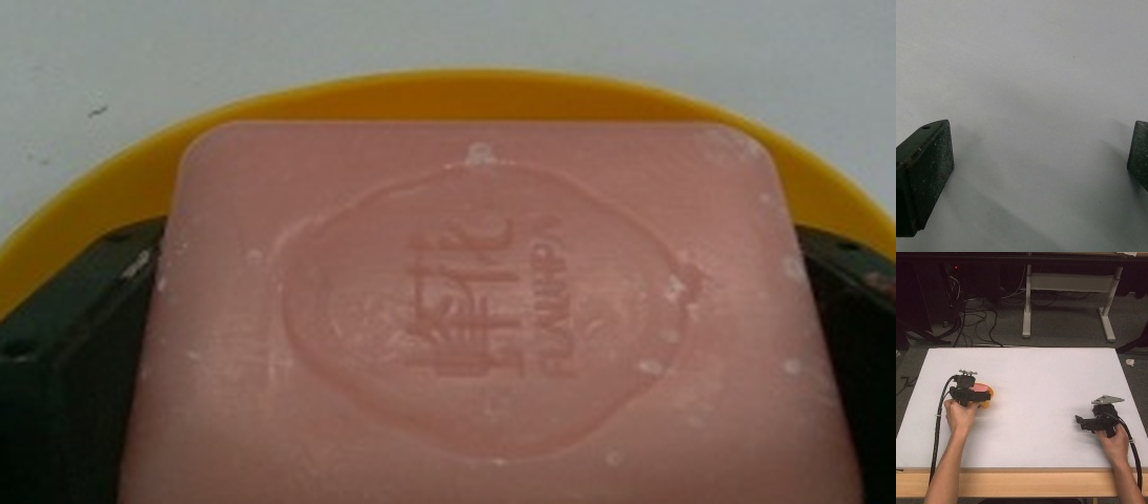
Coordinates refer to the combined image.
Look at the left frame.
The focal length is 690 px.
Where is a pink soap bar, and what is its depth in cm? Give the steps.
Pixel: (489, 343)
Edges: (144, 345), (821, 348)
Apparent size = sqrt((821 - 144)^2 + (348 - 345)^2) = 677 px
Physical size ≈ 7.5 cm
Distance from the camera = focal length * physical size / apparent size = 690 * 7.5 / 677 = 7.6 cm
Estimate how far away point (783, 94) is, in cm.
16.6
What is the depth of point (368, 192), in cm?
8.0
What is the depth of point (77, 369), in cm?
6.6
